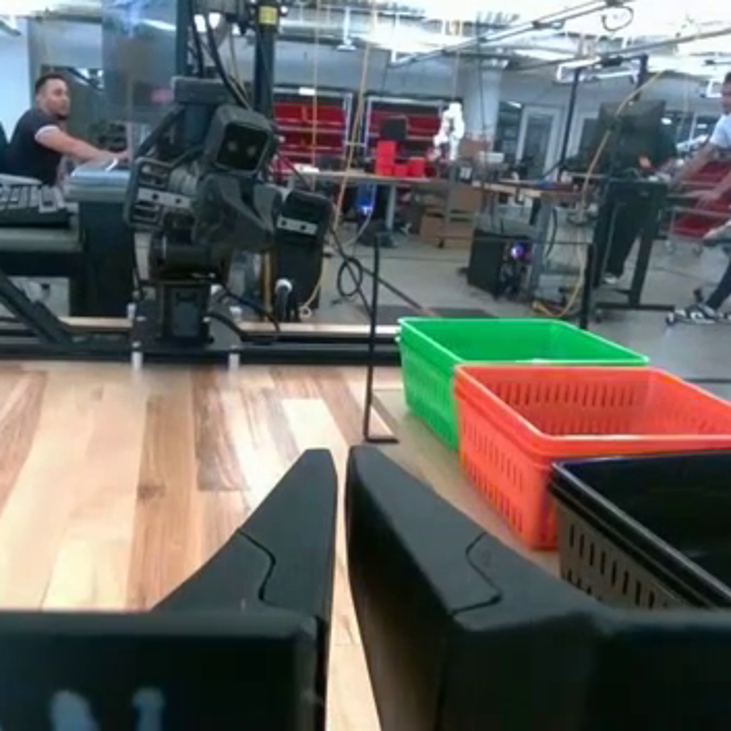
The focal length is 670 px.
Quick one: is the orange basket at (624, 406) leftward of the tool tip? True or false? false
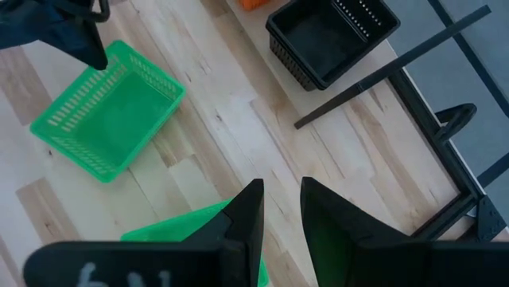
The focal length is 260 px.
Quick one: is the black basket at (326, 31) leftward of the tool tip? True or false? false
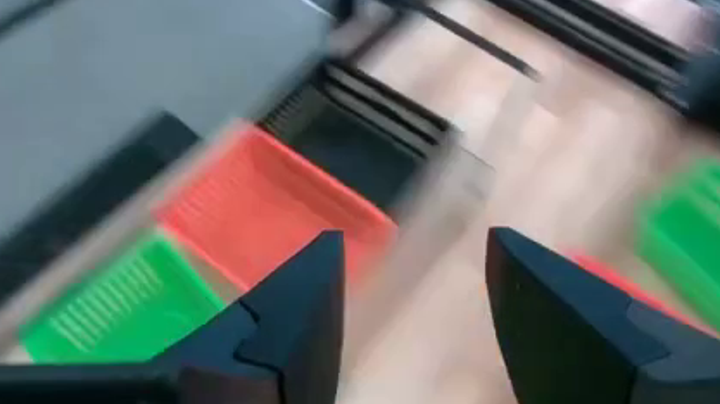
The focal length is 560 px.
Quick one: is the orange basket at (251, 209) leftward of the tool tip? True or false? true
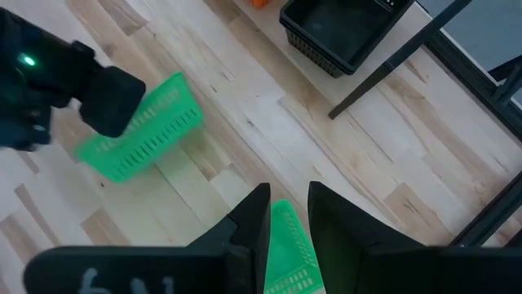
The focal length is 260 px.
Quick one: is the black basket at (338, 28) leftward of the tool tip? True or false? false
